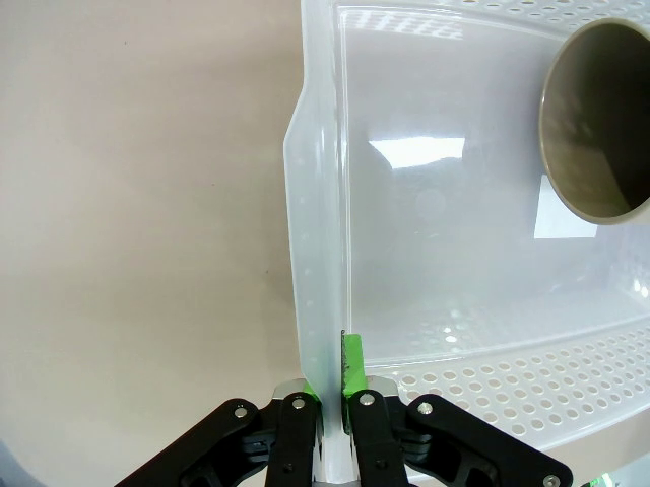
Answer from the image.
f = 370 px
1. Range to the spot at pixel 455,143? In centimeters, please.
16.8
2. Depth of the spot at pixel 373,46 from the viewer? In centimeters, please.
15.0
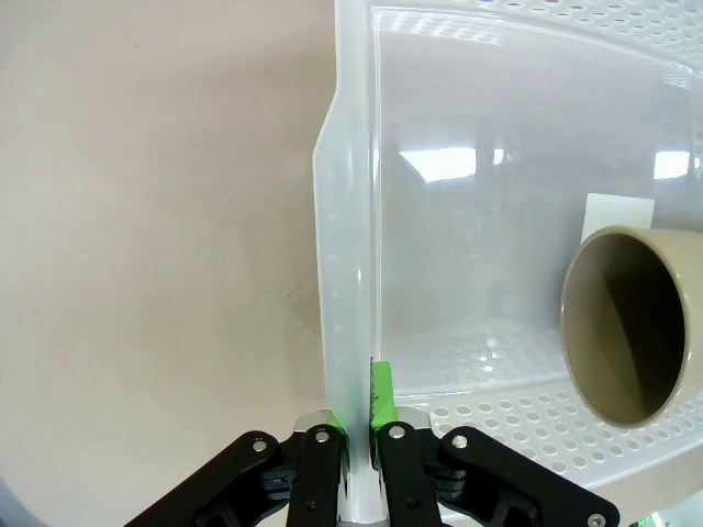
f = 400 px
3. Range to the spot at pixel 241,384? In centimeters, please.
21.2
4. Depth of the spot at pixel 650,191 from the viewer? In centimeters, please.
17.1
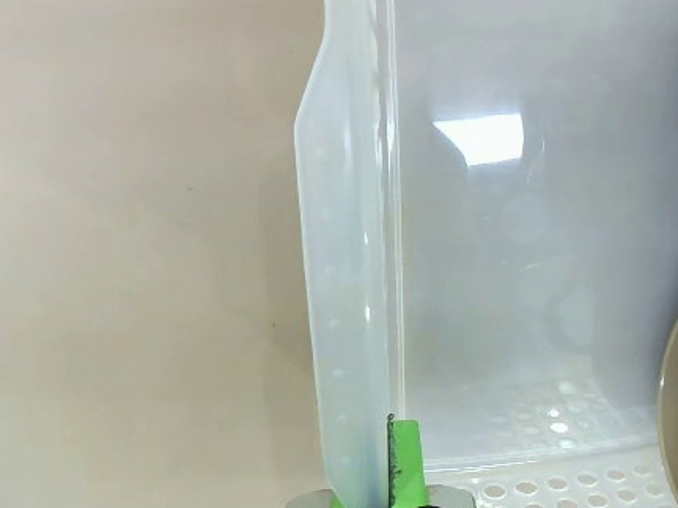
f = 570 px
5. Range to the spot at pixel 563,246? In centimeters, please.
18.0
6. Depth of the spot at pixel 334,126 from the viewer? In centimeters, please.
9.8
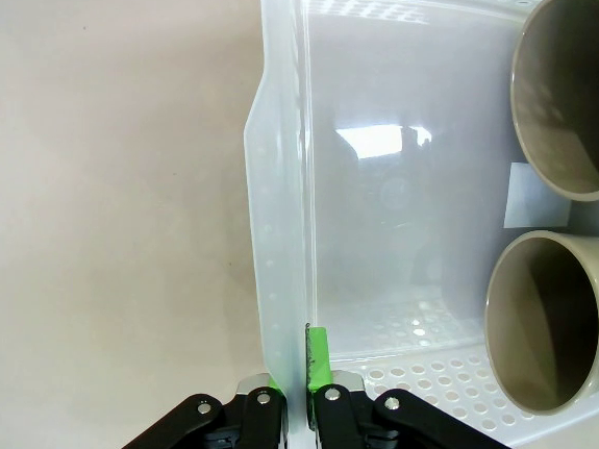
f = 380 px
7. Range to the spot at pixel 135,111? In centimeters, please.
16.4
8. Depth of the spot at pixel 427,96 from the viewer? In centimeters, please.
16.3
